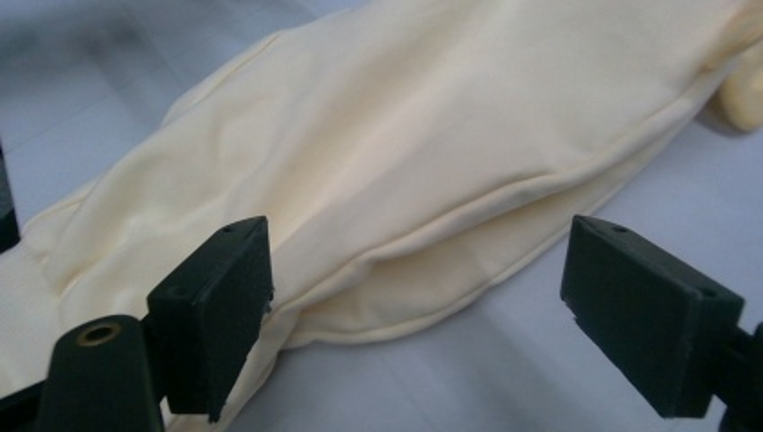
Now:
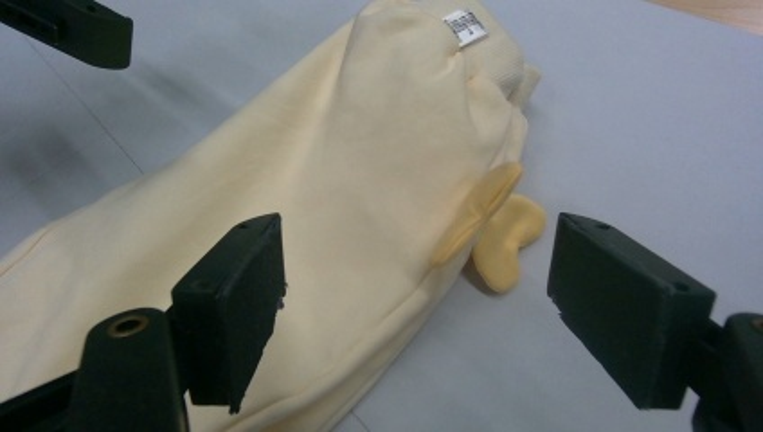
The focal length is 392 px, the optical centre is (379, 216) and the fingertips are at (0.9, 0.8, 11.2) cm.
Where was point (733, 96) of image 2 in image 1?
out of view
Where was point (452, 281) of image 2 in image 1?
[702, 106]
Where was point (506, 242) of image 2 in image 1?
[753, 82]
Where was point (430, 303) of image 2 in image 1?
[686, 117]
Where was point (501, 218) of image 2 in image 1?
[754, 56]
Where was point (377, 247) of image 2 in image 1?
[623, 66]
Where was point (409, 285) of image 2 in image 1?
[670, 93]
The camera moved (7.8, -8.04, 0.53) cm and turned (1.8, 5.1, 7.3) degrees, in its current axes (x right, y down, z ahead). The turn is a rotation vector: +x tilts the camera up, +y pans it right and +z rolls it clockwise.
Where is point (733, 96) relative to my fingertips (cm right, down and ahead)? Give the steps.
Same point in image 1: out of view, so can't triangulate
Depth ≈ 20.6 cm
Right of the camera ≈ 18.8 cm
Down from the camera ≈ -6.4 cm
From the fingertips = (right, down, depth) − fingertips = (18.8, -6.4, 20.6) − (0.9, 0.8, 11.2) = (17.9, -7.2, 9.4) cm
If I closed now, would that point be between the fingertips? no
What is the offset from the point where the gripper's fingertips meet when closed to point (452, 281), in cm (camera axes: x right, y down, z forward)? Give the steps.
Same point in image 1: (702, 106)
Lens distortion: small
With the camera's turn undone = (702, 106) rotated by (-1.8, -5.1, -7.3) degrees = (631, 91)
Disparity in y = 91 − 281 = -190 px
Pixels from centre = 91 − 216 = -125 px
Depth = (focal length × move down − pixels from centre × move ahead) ÷ disparity = (392 × (-8.04) − (-125) × 0.53) ÷ (-190) = (-3151.68 − (-66.25)) ÷ (-190) = -3085.43 ÷ (-190) = 16.2 cm
Right of the camera = (x − centre x) × depth ÷ focal length = (452 − 379) × 16.2 ÷ 392 = 3.0 cm
Down from the camera = (y − centre y) × depth ÷ focal length = (281 − 216) × 16.2 ÷ 392 = 2.7 cm
From the fingertips = (right, down, depth) − fingertips = (3.0, 2.7, 16.2) − (0.9, 0.8, 11.2) = (2.1, 1.9, 5.0) cm
If I closed now, would that point be between the fingertips? no
